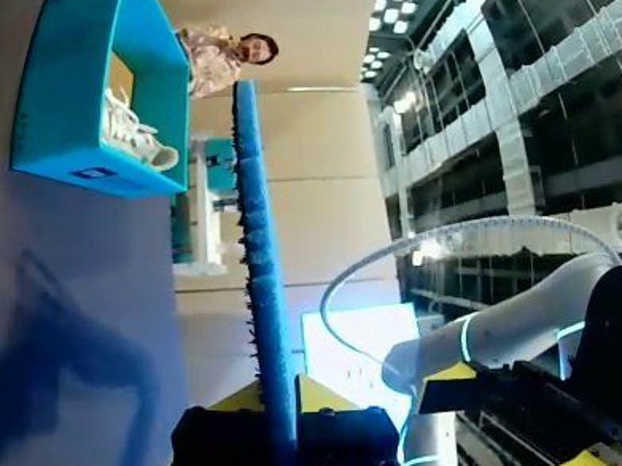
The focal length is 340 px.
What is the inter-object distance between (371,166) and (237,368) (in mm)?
1802

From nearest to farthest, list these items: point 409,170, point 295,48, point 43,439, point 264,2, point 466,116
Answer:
1. point 43,439
2. point 264,2
3. point 295,48
4. point 466,116
5. point 409,170

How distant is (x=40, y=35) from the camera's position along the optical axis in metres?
0.277

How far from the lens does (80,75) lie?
0.930ft

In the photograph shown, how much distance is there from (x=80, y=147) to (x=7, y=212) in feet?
0.423

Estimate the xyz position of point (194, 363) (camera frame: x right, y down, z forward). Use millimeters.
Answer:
(-767, 868, 2028)

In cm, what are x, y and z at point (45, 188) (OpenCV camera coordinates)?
(-36.0, -6.6, 35.2)

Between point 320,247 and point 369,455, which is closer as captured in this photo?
point 369,455

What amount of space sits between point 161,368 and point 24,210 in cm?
57.8

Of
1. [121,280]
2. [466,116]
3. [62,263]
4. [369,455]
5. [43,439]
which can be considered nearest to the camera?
[369,455]

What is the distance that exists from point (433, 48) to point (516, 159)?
2729mm

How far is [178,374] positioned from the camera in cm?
87.2

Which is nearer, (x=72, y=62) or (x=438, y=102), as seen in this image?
(x=72, y=62)

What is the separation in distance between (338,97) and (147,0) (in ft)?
8.226

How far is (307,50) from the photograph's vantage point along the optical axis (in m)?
2.375

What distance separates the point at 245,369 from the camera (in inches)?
80.69

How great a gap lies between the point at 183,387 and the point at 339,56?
255.8 cm

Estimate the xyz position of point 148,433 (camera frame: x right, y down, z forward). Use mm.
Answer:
(-354, 444, 586)

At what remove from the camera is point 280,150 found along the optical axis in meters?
2.566

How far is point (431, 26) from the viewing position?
17.048ft

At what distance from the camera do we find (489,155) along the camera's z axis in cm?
482.9

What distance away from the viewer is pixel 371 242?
2444mm

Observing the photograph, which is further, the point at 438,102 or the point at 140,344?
the point at 438,102
